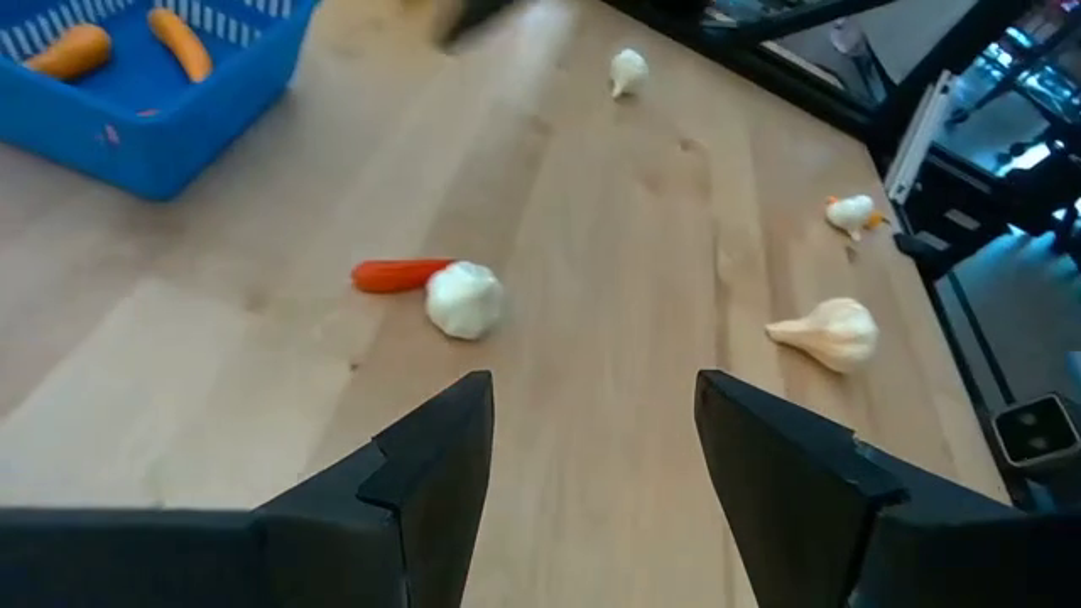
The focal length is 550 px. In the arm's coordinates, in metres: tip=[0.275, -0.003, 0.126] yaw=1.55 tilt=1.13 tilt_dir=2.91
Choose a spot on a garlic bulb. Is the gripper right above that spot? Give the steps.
Garlic bulb: pixel (460, 301)
Spot straight below the gripper: (431, 585)
Error right in the image ≈ -0.010 m, after correcting for the viewing angle (in raw pixels, the point is right of the landing spot)
Error up in the image ≈ 0.114 m
Image right, in the arm's axes = (cos(yaw), sin(yaw)) = (cos(1.55), sin(1.55)) = (0.021, 1.000)
Image up, in the arm's axes = (-sin(yaw), cos(yaw)) = (-1.000, 0.021)
Move = error right × image right + error up × image up = -0.010 × (0.021, 1.000) + 0.114 × (-1.000, 0.021) = (-0.114, -0.008) m
Goal = tip + move = (0.275, -0.003) + (-0.114, -0.008) = (0.161, -0.011) m
Length of the move = √((-0.114)² + (-0.008)²) = 0.114 m
Lined up (within 0.02 m)? 0.114 ≥ 0.02, so no
